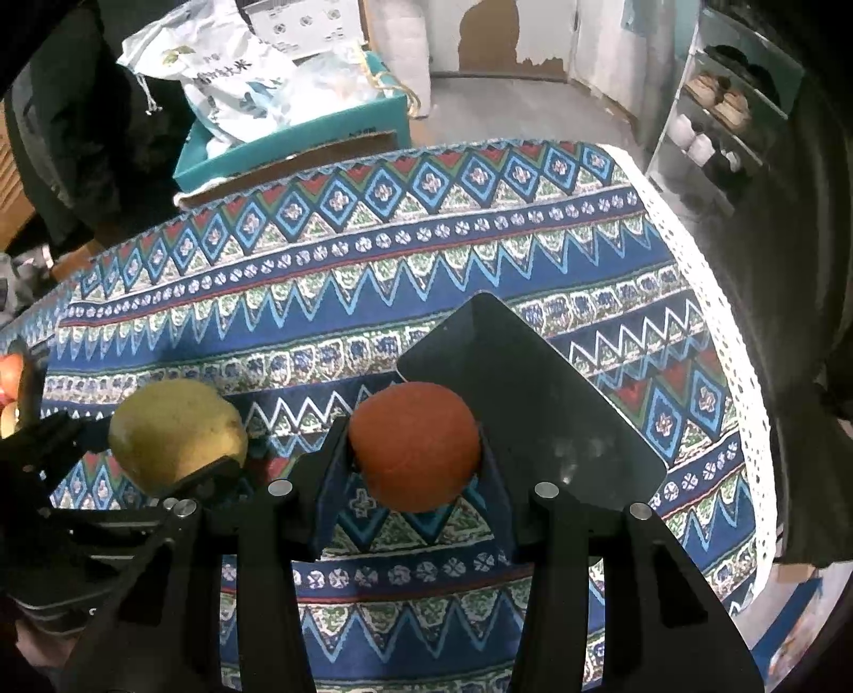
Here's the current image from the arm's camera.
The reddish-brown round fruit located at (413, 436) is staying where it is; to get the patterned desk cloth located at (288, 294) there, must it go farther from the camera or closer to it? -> closer
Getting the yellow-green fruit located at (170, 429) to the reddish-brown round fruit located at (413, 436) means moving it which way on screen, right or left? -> right
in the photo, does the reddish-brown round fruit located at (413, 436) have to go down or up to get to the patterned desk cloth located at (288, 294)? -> up
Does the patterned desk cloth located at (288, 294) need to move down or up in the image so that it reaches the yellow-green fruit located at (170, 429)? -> down
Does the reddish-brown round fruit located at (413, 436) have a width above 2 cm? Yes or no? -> Yes
